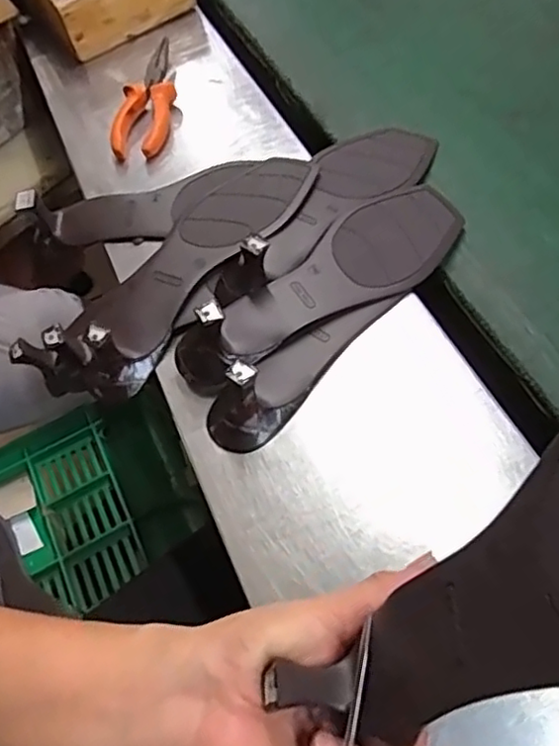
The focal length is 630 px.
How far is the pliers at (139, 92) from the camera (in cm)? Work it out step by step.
Opposite edges: (163, 38), (124, 161)
Real span across the view ≈ 12.4 cm
Span in pixels = √((163 - 124)² + (161 - 38)²) = 129 px
Depth = focal length · real span / span in pixels = 630 · 12.4 / 129 = 60.6 cm
